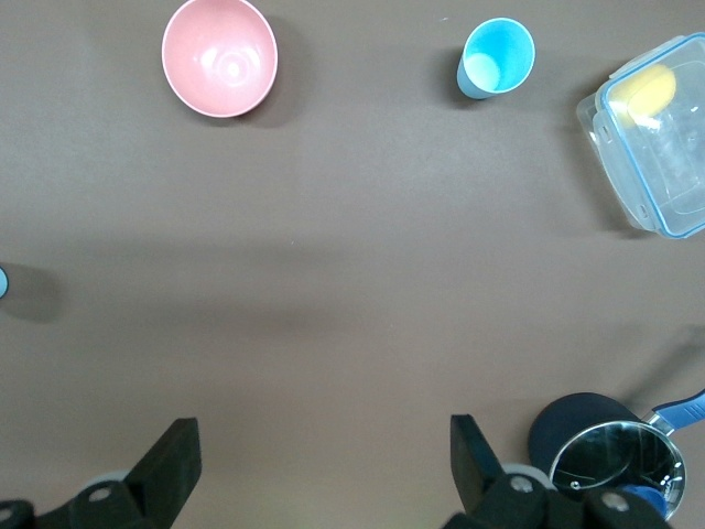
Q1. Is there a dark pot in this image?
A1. yep

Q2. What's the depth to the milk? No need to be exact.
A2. I can't spot any milk.

